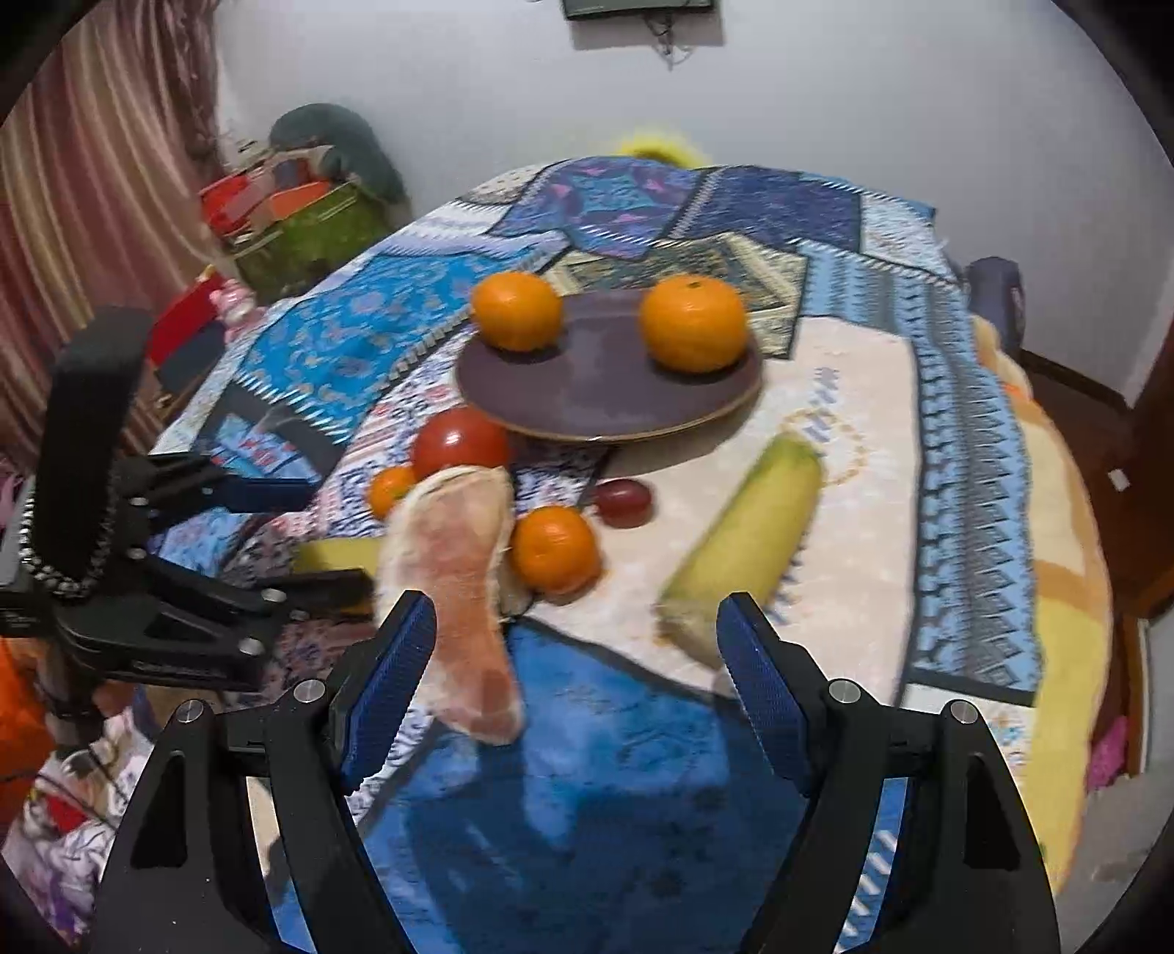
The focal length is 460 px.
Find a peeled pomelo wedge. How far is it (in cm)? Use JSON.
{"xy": [446, 541], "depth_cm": 16.2}
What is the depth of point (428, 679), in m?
0.146
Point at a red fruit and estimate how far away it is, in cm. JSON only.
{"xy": [458, 435], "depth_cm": 20.2}
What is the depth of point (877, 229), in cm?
35.2
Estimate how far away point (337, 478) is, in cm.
25.8
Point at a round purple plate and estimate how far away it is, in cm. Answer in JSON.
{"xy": [593, 385], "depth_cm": 27.2}
